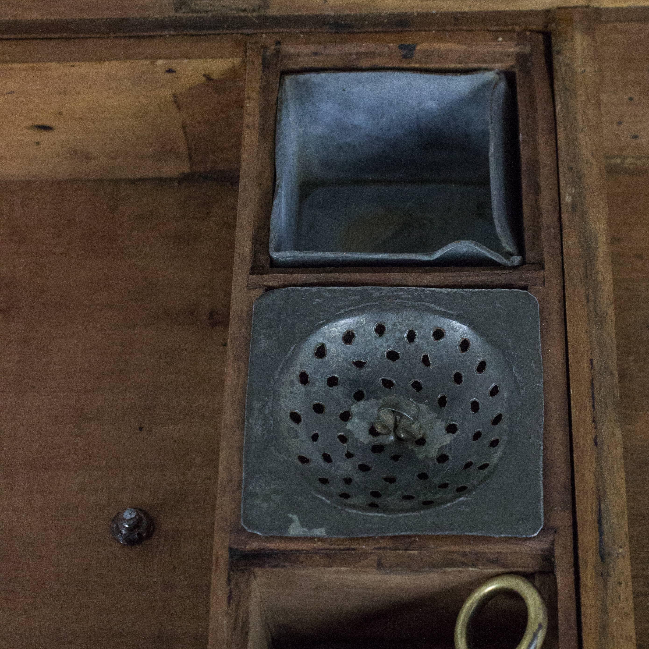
[INFO] viewer distance to the surface at (123, 126): 36.6 cm
[INFO] sensor-to-round perforated disc @ (393, 382) distance: 33.8 cm
[INFO] range to the perforated metal lid @ (395, 412): 32.8 cm
[INFO] camera range to the surface at (536, 419): 30.6 cm
[INFO] direct distance the perforated metal lid @ (395, 412)–the wooden edge trim @ (603, 490): 5.5 cm
